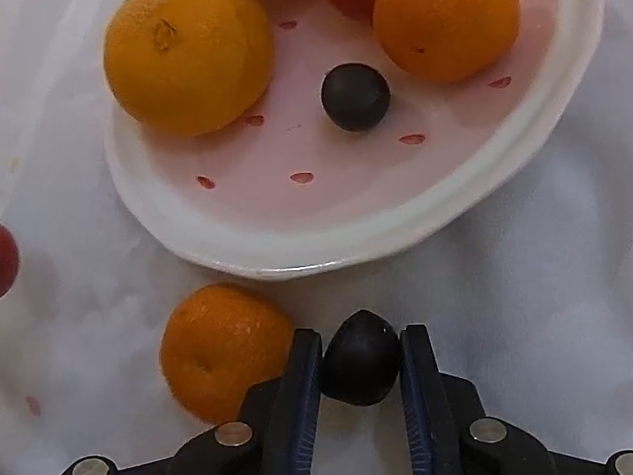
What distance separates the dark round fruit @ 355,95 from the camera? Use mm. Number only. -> 145
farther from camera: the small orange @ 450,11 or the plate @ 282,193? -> plate
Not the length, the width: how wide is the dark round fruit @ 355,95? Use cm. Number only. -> 2.2
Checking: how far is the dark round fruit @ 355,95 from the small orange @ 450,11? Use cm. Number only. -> 4.1
